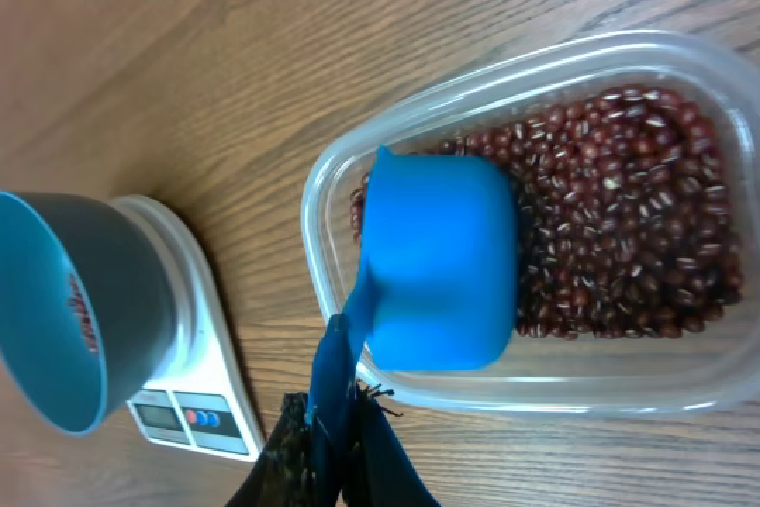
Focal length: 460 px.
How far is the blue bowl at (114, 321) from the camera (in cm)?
27.6
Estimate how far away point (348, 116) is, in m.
0.256
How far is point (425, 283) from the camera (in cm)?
16.1
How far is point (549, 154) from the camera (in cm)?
17.8
